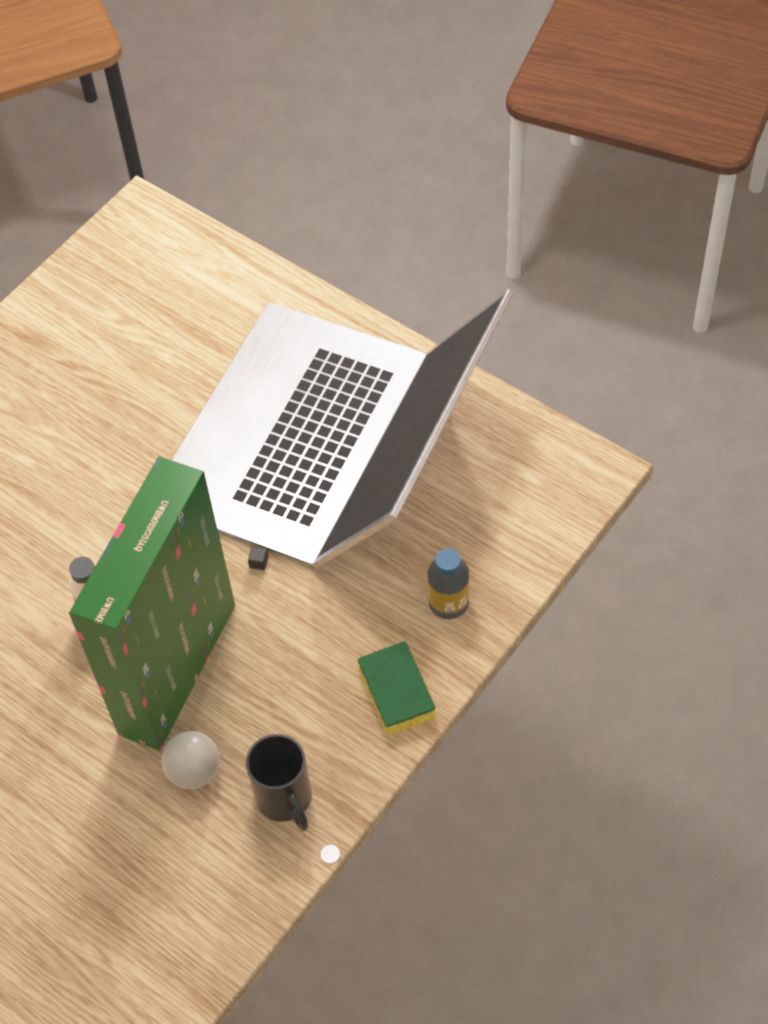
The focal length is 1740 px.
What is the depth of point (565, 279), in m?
3.404
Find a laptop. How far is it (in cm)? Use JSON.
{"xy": [325, 429], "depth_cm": 228.2}
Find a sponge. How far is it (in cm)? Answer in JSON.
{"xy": [396, 688], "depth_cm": 205.8}
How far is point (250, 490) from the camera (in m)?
2.237
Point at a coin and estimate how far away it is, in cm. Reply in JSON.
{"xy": [330, 854], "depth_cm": 198.0}
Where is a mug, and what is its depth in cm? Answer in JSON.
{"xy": [280, 770], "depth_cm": 203.6}
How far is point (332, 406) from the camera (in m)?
2.301
